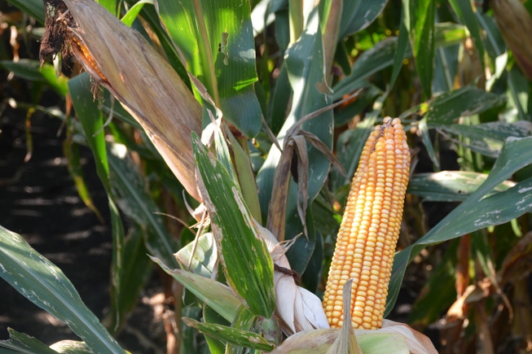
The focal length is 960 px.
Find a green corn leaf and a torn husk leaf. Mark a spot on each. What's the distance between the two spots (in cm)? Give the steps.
Green corn leaf: at (236, 235), depth ≈ 77.0 cm
Torn husk leaf: at (326, 337), depth ≈ 75.8 cm
Offset in the image plane ≈ 10.7 cm
Depth offset = 77.0 − 75.8 = 1.2 cm
Total distance = √(offset in the image plane² + depth offset²) = √(10.7² + 1.2²) = 10.8 cm
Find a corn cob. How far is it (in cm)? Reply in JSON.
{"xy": [370, 228], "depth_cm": 82.6}
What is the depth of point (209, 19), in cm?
87.2
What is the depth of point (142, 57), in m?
0.86
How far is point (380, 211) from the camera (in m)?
0.83
